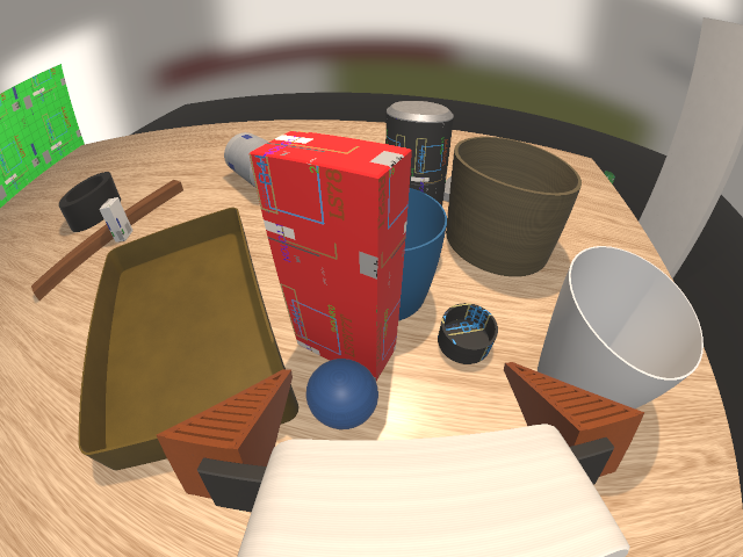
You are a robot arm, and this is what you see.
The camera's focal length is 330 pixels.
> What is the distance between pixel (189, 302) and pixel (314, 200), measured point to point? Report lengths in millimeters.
197
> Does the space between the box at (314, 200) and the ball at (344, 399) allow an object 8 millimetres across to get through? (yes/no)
No
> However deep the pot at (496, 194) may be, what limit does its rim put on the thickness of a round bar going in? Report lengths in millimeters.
115
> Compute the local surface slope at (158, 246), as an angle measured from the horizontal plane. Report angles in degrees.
90
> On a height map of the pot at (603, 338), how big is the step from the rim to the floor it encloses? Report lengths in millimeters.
85
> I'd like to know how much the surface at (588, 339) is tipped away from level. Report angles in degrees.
87
